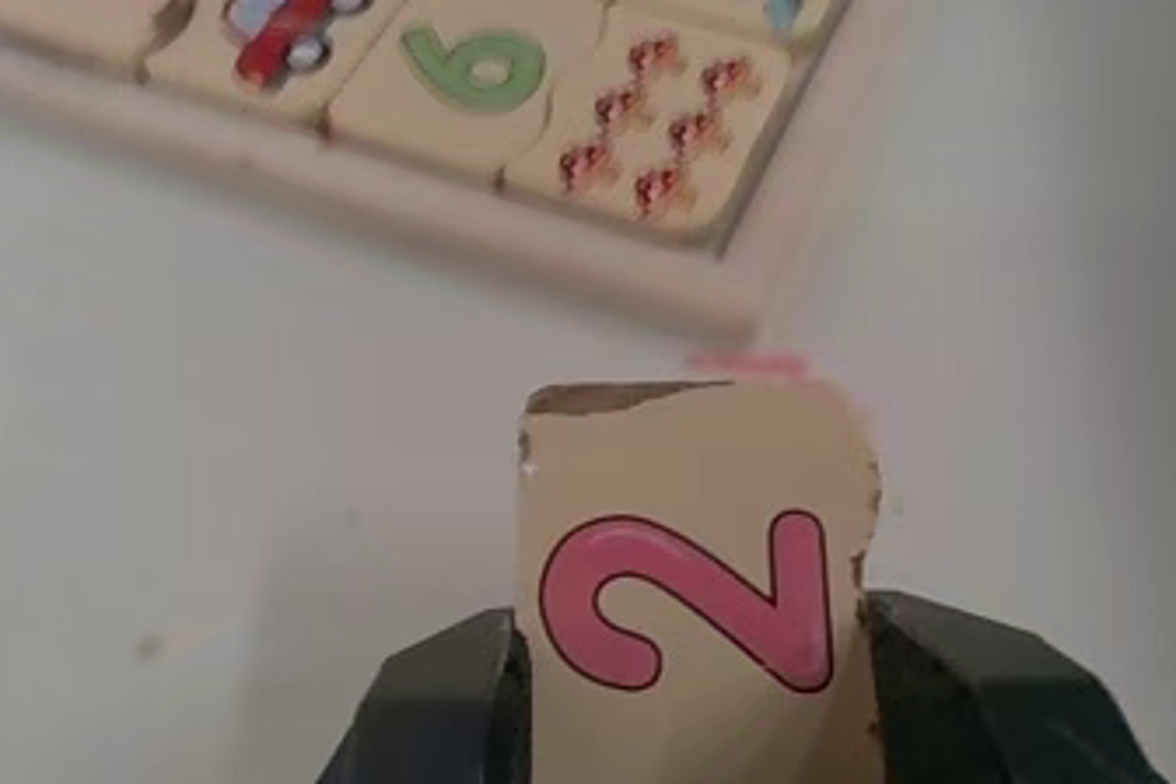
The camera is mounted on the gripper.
With the gripper opened to 1 centimetre, will the yellow-marked tile at pixel 656,134 fit between the fingers? Return a boolean.
False
How far is the red car at pixel 281,15 from where the picture was taken in cm? Answer in a sentence.
Looking through the camera, the red car at pixel 281,15 is about 18.8 centimetres away.
Between the yellow-marked tile at pixel 656,134 and the red car at pixel 281,15, how far is it in cm? Answer in a sentence.
The Euclidean distance from the red car at pixel 281,15 to the yellow-marked tile at pixel 656,134 measures 5.5 centimetres.
